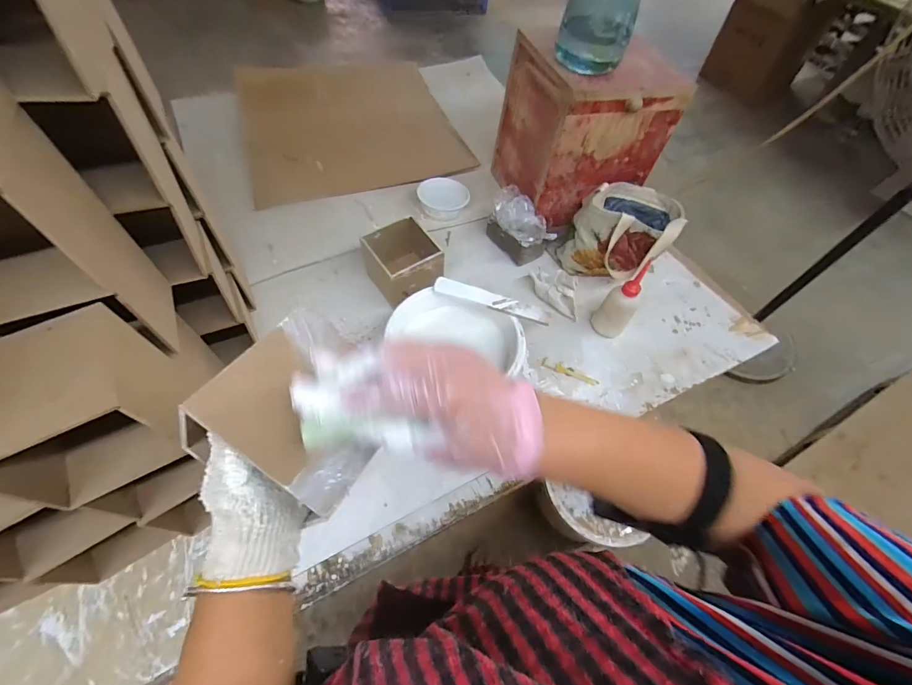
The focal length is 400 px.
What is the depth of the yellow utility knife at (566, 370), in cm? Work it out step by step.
Opposite edges: (541, 361), (598, 381)
True size across the view ~ 10.7 cm
Size in the image = sqrt((598 - 541)**2 + (381 - 361)**2) = 60 px
Distance = focal length * true size / size in the image = 400 * 10.7 / 60 = 71.3 cm
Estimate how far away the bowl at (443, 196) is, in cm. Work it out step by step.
Opposite edges: (416, 196), (470, 196)
True size across the view ~ 11.9 cm
Size in the image = 470 - 416 = 54 px
Distance = focal length * true size / size in the image = 400 * 11.9 / 54 = 88.1 cm
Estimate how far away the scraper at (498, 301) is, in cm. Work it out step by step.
Opposite edges: (434, 283), (548, 317)
True size across the view ~ 19.9 cm
Size in the image = sqrt((548 - 434)**2 + (317 - 283)**2) = 119 px
Distance = focal length * true size / size in the image = 400 * 19.9 / 119 = 66.9 cm
